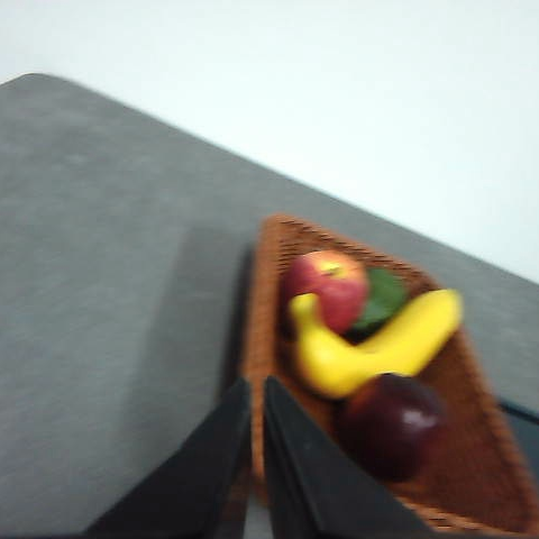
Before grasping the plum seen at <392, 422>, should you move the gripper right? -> yes
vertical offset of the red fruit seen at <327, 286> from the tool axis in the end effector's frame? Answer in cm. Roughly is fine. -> 7 centimeters down
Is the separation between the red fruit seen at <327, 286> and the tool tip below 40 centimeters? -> yes
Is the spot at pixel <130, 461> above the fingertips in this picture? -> no
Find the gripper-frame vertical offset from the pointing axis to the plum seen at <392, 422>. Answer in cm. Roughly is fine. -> 13 centimeters down
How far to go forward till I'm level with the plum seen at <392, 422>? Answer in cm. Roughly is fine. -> 15 centimeters
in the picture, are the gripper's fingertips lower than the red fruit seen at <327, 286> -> yes
